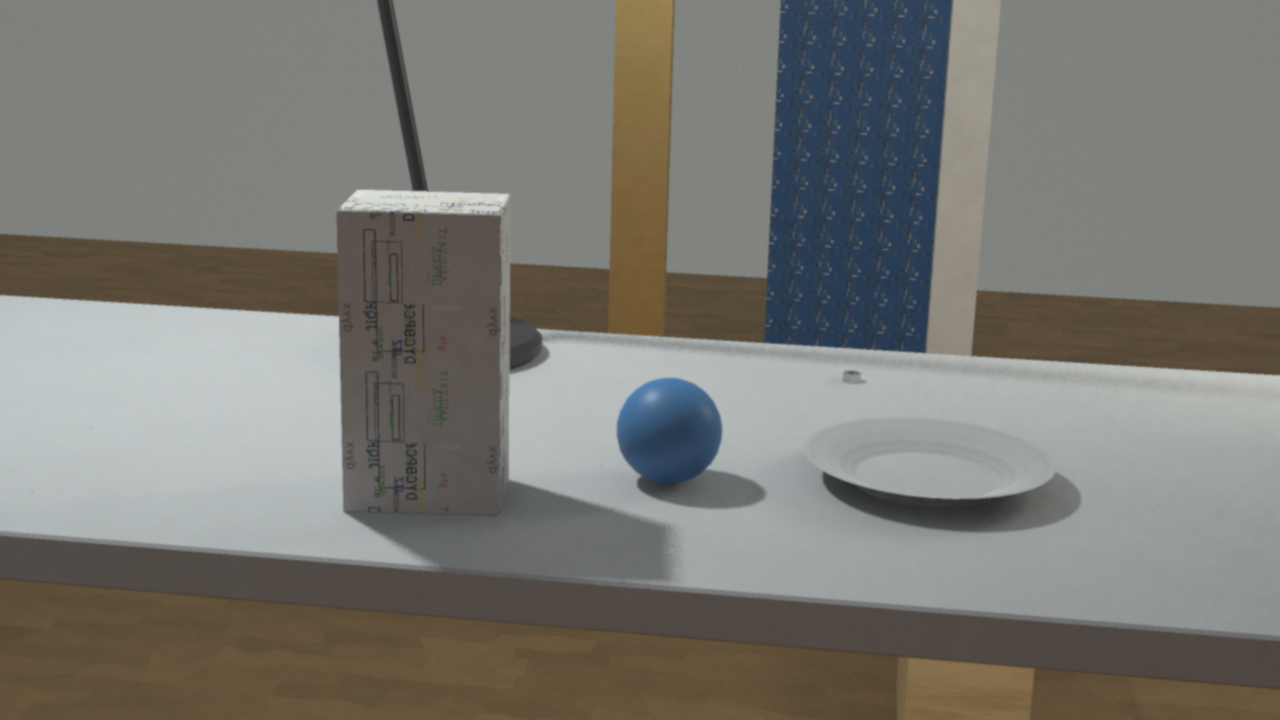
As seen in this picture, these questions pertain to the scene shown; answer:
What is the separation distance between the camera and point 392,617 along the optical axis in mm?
2994

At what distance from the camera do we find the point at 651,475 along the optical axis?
3.397ft

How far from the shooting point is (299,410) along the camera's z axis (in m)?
1.180

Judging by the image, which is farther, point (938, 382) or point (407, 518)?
point (938, 382)

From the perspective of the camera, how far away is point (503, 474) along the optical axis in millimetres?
1013

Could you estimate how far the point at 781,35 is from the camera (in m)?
4.034

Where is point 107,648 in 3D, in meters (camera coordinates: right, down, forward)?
(-0.905, 0.491, 2.843)

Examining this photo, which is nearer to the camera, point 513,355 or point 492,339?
point 492,339

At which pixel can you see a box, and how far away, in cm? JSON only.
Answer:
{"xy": [424, 351], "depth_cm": 96.5}

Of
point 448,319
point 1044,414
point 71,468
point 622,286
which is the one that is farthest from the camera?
point 622,286

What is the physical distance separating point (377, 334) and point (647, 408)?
173 millimetres

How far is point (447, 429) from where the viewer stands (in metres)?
0.978

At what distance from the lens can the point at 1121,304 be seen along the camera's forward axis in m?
5.475

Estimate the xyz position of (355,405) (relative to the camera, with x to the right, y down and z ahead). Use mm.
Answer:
(-166, 27, 974)

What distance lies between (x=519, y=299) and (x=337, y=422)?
4173 millimetres

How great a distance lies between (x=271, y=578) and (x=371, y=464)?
0.305 ft

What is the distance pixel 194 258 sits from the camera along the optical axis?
5.764 m

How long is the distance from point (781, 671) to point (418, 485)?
1.931 metres
